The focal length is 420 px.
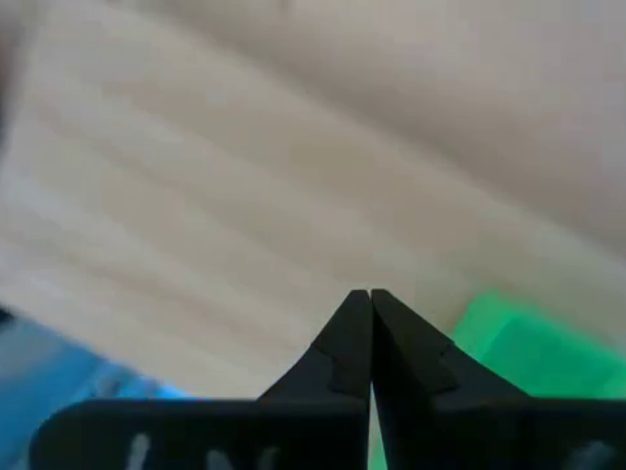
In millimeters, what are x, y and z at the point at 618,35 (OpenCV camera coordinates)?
(158, -103, 207)

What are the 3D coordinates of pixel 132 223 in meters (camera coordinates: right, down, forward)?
(-0.097, -0.006, 0.228)

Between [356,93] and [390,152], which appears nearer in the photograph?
[390,152]

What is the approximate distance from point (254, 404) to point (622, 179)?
10.50 inches

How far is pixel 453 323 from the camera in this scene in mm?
214

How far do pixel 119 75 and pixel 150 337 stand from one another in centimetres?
14.4

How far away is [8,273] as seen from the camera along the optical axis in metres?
0.256

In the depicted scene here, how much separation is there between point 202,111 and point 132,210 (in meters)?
0.066

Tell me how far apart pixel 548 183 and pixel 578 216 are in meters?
0.026

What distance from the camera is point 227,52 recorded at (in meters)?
0.196

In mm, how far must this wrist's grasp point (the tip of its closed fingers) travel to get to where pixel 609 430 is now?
77

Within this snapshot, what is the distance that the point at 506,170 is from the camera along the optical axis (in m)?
0.233

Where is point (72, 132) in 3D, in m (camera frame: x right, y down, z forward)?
(-0.125, -0.053, 0.222)

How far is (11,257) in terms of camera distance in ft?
0.830

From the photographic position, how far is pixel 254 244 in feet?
0.719

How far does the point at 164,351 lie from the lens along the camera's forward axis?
24.9 cm

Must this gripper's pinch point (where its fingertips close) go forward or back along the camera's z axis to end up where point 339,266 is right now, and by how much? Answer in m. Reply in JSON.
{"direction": "forward", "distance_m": 0.105}

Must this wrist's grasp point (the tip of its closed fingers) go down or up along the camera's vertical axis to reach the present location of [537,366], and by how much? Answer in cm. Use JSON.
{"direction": "down", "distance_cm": 5.1}

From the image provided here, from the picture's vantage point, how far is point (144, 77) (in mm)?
207

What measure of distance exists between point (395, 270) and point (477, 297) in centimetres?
4.4

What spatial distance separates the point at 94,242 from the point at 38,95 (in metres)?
0.080

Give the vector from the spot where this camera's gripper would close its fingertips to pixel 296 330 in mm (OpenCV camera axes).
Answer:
(-24, 33, 120)

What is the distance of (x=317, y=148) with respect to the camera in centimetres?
19.9
